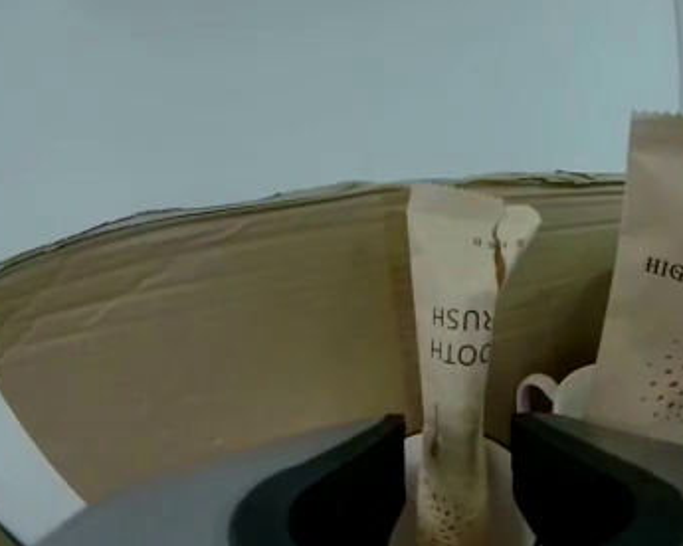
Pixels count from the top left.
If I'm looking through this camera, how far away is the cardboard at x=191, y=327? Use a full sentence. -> The cardboard at x=191, y=327 has a depth from the camera of 15.0 cm.
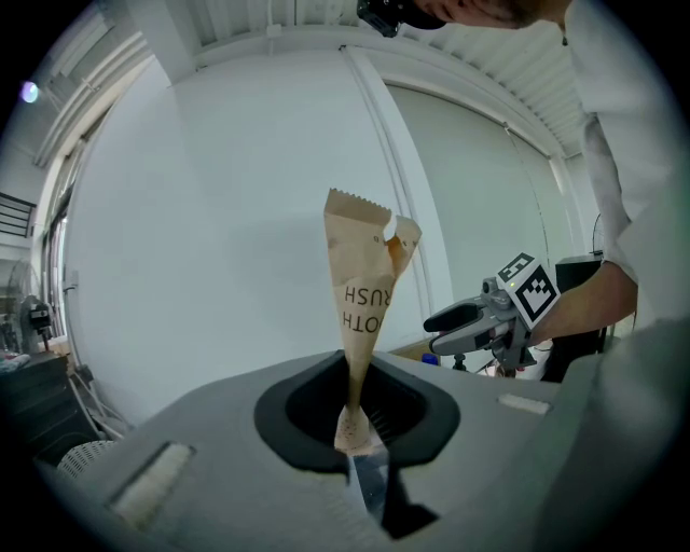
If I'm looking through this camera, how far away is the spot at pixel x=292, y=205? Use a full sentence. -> The spot at pixel x=292, y=205 has a depth from the camera of 45.6 cm.
